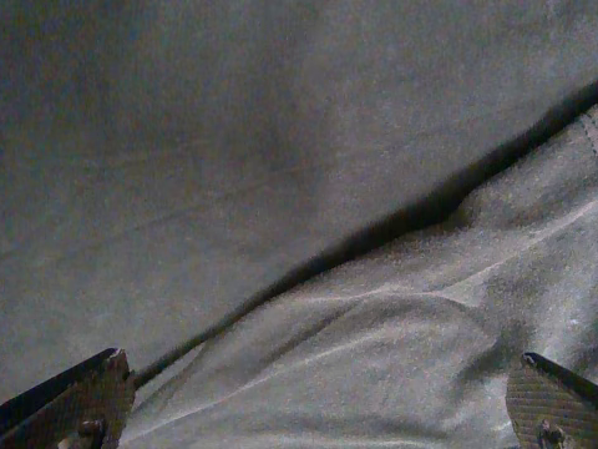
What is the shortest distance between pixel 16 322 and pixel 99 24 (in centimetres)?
18.2

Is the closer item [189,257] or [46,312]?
[189,257]

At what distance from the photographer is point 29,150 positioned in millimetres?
225

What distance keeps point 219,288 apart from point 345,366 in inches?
2.94

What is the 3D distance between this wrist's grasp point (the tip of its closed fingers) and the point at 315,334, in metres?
0.108

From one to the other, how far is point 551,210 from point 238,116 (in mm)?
141

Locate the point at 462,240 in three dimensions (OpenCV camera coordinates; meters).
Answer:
(0.070, 0.007, 0.168)

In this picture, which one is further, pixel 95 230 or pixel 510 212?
pixel 95 230

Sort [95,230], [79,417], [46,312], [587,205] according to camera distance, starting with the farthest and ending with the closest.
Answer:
[46,312], [95,230], [587,205], [79,417]

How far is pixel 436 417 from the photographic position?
19.3 cm

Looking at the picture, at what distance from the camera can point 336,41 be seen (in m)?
0.171

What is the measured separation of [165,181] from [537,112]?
0.172 m

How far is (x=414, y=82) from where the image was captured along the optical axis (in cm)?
16.5

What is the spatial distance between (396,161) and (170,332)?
15.1 cm

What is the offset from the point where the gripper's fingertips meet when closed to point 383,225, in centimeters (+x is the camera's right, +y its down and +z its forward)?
(3.3, -3.4, 8.6)

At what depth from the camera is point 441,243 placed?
6.75 inches

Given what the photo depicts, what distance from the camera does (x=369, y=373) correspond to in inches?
7.78

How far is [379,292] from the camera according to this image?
0.612 feet

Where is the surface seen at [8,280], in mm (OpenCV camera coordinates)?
(-173, 33, 248)

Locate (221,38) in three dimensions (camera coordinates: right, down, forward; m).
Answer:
(-0.035, -0.084, 0.184)

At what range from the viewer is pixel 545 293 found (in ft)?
0.549

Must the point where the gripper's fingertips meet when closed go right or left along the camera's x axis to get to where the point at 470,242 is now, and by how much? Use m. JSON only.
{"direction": "right", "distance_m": 0.068}

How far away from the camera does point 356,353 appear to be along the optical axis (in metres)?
0.197

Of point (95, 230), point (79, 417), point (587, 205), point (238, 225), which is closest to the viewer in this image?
point (79, 417)

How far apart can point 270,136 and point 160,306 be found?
0.111 metres

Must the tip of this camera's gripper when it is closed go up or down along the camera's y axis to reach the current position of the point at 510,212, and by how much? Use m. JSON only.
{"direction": "up", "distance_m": 0.039}

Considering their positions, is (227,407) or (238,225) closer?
(238,225)
